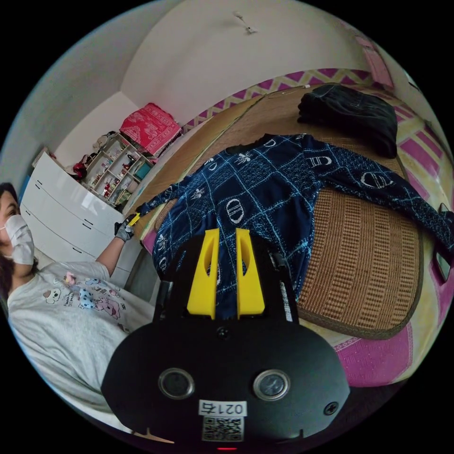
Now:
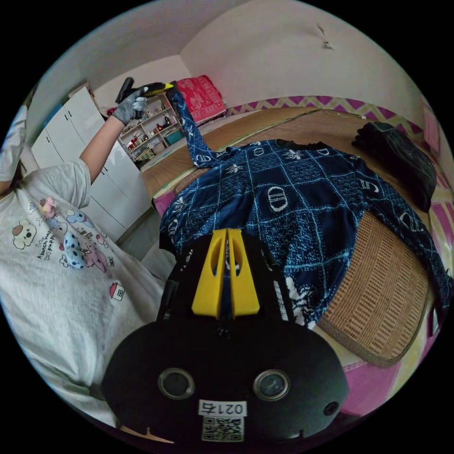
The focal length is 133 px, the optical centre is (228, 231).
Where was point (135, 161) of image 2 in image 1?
[115, 206]
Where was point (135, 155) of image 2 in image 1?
[113, 201]
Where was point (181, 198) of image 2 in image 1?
[161, 235]
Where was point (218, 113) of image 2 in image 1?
[175, 134]
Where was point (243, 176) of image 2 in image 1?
[204, 198]
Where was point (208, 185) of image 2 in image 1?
[179, 215]
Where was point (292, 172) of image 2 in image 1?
[245, 177]
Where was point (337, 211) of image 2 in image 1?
[290, 203]
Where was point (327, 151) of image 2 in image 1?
[273, 141]
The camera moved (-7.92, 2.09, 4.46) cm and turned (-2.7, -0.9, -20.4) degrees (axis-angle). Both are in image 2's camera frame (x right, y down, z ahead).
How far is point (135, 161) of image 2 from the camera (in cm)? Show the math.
In image 1: (115, 206)
Lens distortion: too large to triangulate
Depth ≈ 204.3 cm
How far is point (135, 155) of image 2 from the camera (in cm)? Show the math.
In image 1: (113, 201)
Lens distortion: too large to triangulate
Depth ≈ 208.8 cm
